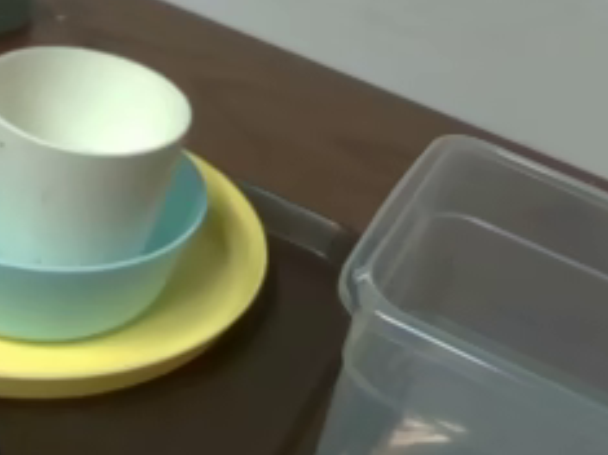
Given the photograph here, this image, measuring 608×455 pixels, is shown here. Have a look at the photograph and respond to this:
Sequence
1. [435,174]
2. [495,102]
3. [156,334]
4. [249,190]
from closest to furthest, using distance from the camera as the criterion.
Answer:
1. [435,174]
2. [156,334]
3. [249,190]
4. [495,102]

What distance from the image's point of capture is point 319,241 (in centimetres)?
43.3

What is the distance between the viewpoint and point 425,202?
12.27 inches

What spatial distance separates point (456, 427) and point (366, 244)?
60 mm

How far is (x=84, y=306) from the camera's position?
316mm

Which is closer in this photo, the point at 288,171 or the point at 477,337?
the point at 477,337

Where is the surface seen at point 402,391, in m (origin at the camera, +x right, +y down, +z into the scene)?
(0.029, 0.047, 0.245)

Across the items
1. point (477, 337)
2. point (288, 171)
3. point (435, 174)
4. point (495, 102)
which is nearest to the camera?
point (435, 174)

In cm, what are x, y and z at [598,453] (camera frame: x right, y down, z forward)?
(8.2, 6.3, 22.6)

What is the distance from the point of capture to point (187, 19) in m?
0.642

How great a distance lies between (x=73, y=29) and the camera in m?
0.576

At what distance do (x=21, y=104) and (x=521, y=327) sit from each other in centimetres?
22.7

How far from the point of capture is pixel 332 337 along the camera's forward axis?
1.235ft

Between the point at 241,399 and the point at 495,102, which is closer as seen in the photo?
the point at 241,399

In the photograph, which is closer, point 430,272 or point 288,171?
point 430,272

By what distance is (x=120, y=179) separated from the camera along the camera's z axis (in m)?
0.298

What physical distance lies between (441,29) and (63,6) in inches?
10.43

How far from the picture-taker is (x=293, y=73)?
60.6 cm

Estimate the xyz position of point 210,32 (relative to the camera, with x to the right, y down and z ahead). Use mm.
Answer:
(-67, -145, 629)

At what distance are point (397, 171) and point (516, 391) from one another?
12.14 inches

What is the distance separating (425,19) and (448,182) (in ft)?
0.964

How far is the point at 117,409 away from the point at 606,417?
0.577 ft

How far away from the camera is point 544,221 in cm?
33.6
